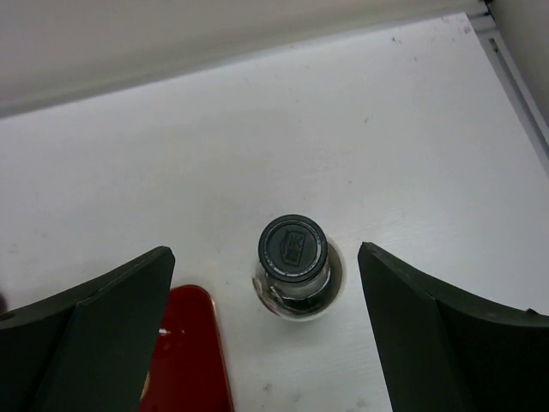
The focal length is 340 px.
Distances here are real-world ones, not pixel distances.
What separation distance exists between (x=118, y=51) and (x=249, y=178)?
26.9 cm

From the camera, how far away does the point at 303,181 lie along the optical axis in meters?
0.426

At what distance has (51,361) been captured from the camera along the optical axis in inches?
2.76

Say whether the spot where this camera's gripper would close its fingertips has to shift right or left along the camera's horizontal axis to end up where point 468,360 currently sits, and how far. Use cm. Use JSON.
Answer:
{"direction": "right", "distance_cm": 4.2}

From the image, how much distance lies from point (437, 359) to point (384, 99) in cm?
43.2

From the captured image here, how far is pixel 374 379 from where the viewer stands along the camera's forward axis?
350 mm

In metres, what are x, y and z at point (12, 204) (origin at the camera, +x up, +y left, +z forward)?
(0.006, 0.359, 0.454)

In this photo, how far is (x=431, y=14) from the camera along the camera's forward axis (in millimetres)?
494

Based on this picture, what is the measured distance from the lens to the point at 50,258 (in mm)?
425

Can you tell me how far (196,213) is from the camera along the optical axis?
1.396 ft

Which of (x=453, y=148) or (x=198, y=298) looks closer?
(x=198, y=298)

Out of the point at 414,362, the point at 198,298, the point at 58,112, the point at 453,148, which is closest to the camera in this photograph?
the point at 414,362

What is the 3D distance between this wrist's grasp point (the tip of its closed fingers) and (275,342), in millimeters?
256

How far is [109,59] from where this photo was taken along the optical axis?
48.8 cm

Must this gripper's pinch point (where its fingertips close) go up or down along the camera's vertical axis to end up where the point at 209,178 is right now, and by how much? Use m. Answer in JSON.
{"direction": "up", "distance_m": 0.058}

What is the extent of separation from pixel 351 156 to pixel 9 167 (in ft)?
1.561

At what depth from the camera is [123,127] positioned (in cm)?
47.6

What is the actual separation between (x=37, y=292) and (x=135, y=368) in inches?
15.56

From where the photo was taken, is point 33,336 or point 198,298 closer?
point 33,336

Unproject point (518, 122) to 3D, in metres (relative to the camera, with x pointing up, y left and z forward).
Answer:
(0.110, -0.309, 0.425)

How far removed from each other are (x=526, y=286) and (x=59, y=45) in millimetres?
649

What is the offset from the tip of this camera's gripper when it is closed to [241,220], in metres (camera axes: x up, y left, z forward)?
(0.005, 0.038, 0.268)

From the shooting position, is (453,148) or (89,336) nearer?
(89,336)

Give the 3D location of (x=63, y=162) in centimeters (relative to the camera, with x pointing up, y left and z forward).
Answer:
(6.5, 29.8, 46.7)

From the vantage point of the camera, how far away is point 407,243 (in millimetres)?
391

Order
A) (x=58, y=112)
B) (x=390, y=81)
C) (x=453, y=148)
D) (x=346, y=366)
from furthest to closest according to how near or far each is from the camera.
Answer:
(x=58, y=112) → (x=390, y=81) → (x=453, y=148) → (x=346, y=366)

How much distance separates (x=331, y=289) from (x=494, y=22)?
0.527m
